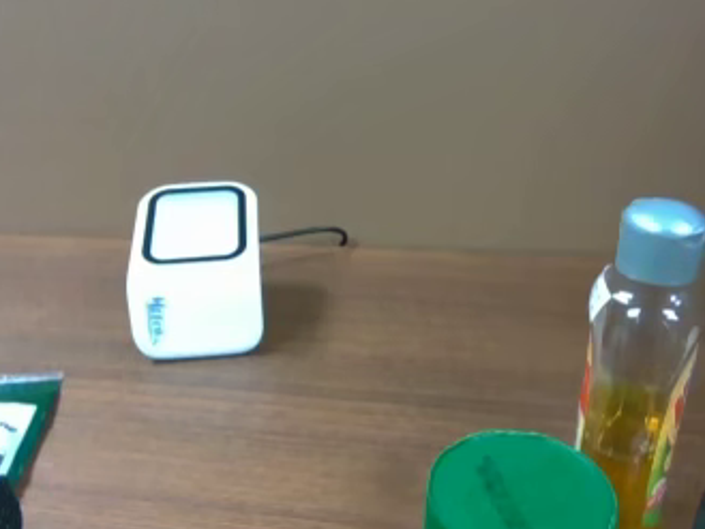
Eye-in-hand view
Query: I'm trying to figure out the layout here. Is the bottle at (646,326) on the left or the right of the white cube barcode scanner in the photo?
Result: right
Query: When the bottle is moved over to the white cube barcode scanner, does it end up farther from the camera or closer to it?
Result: farther
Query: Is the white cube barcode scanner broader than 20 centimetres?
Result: no
